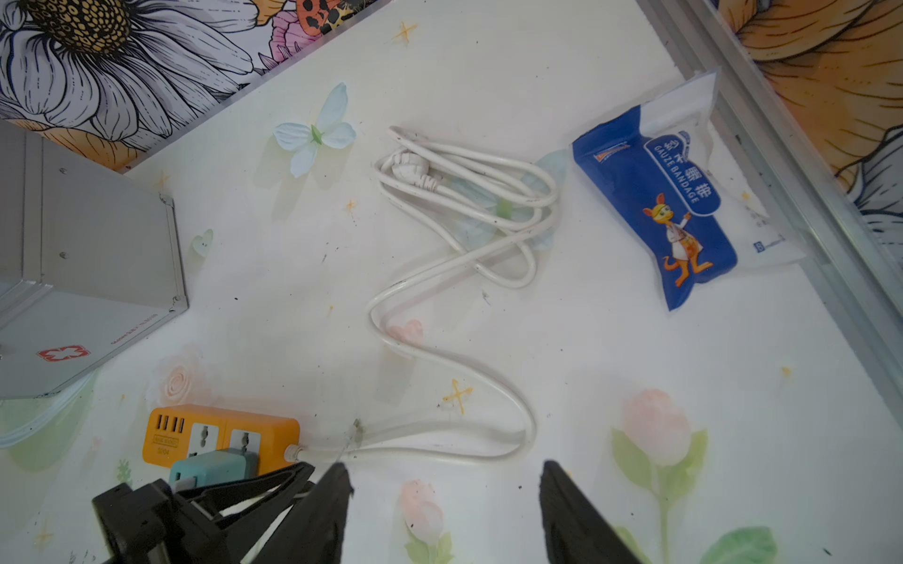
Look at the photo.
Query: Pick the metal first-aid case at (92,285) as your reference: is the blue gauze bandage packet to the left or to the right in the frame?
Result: right
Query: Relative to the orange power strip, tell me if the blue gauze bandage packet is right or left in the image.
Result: right
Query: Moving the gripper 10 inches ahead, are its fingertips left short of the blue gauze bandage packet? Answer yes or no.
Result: No.
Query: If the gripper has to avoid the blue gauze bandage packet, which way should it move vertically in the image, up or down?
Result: down
